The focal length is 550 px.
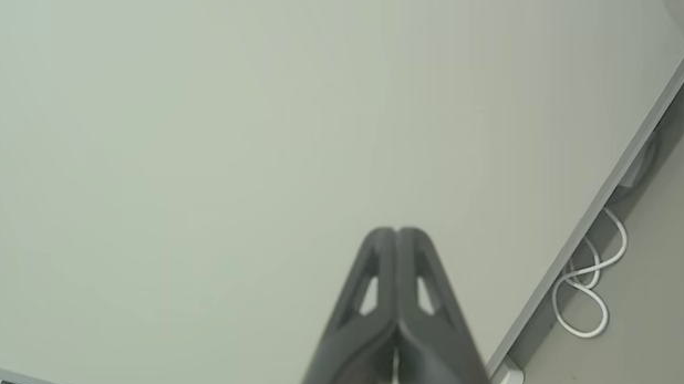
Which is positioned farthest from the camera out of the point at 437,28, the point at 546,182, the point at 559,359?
the point at 559,359

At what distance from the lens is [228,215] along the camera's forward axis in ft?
2.65

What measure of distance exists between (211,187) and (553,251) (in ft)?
1.73

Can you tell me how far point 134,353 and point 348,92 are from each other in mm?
565

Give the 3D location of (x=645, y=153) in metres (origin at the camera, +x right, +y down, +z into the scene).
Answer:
(0.481, -0.063, 0.815)

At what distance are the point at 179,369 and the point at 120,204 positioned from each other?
313 mm

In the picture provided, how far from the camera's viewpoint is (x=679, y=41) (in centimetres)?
68.4

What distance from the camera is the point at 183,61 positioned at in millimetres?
716

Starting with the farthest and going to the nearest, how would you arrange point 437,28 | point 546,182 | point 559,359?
point 559,359
point 546,182
point 437,28

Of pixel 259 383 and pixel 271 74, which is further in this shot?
pixel 259 383

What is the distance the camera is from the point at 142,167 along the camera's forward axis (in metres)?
0.78

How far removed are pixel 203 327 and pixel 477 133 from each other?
0.53 metres

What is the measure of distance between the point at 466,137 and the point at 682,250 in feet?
1.09

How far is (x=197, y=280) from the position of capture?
85.7cm

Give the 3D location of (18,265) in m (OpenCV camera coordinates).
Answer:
(-0.482, 0.110, 0.850)

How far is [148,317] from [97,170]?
252 millimetres

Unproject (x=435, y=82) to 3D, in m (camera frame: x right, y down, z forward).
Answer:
(0.124, -0.146, 0.717)

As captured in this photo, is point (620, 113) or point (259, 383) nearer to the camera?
point (620, 113)

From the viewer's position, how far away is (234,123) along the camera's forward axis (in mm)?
749

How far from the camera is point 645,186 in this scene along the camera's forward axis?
0.80m

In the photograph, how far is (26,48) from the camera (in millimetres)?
712

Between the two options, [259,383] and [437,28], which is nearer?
[437,28]

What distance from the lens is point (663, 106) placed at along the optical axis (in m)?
0.72
